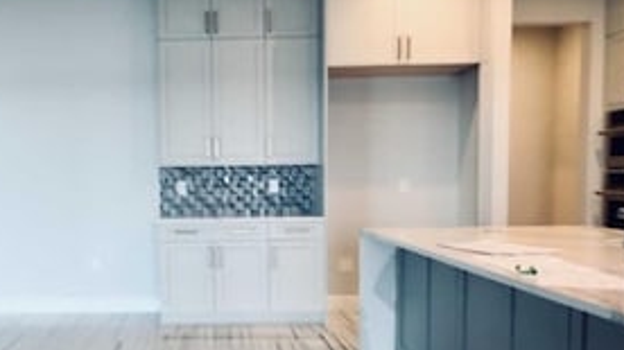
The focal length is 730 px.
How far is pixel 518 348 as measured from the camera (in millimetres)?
2831

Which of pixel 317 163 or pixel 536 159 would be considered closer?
pixel 317 163

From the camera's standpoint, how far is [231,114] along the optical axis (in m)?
5.64

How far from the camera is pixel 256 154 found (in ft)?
18.6

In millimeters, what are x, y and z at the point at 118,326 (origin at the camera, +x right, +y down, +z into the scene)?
(-1486, 1164, 5344)

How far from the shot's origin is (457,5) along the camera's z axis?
5.54 meters

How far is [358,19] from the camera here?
548cm

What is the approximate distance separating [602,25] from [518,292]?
4.04m

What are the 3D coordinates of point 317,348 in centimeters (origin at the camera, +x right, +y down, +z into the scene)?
(2, 115, 479)

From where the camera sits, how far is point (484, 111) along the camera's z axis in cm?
558

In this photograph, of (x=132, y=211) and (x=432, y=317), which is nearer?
(x=432, y=317)

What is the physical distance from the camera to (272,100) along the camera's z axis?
18.7 ft

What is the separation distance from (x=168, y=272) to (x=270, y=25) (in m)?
2.04

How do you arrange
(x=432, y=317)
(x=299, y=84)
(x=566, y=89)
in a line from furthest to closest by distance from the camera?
(x=566, y=89), (x=299, y=84), (x=432, y=317)

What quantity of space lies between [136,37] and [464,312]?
12.4ft

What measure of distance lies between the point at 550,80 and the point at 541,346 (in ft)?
15.7

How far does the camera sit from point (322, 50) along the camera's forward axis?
5.61 meters

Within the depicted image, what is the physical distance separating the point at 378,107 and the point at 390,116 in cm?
12

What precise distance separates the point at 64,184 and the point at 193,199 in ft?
3.68

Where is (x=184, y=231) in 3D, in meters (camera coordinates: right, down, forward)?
(-0.99, 0.43, 5.46)

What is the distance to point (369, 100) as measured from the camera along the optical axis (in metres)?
6.26

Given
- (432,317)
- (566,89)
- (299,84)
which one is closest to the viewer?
(432,317)
